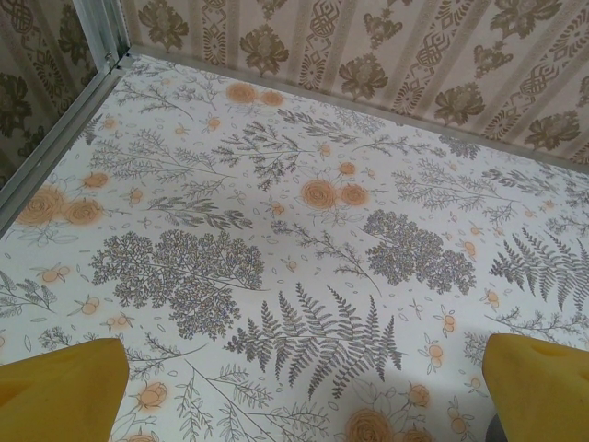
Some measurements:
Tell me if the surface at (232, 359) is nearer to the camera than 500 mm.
yes
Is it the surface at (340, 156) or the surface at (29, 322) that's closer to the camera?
the surface at (29, 322)
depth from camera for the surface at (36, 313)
about 294 mm
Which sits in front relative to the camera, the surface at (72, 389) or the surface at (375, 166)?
the surface at (72, 389)
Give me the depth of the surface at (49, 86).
about 433 mm
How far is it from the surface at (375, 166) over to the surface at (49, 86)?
about 412 mm
